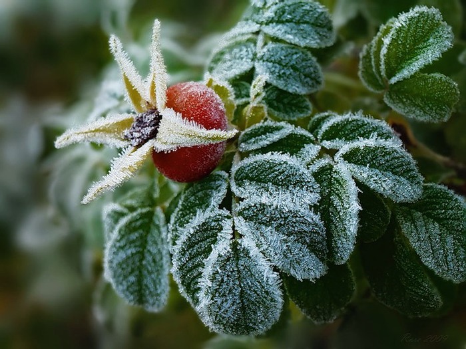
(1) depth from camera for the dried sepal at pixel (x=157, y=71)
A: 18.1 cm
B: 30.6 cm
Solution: A: 18.1 cm
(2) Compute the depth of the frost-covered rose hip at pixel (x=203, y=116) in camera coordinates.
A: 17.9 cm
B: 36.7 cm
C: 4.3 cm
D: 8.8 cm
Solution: A: 17.9 cm
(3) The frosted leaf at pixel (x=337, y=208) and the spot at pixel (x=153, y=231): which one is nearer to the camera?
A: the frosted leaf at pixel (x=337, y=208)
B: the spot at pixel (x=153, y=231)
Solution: A: the frosted leaf at pixel (x=337, y=208)
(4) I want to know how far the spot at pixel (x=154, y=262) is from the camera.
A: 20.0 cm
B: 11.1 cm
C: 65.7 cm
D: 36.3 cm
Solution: A: 20.0 cm
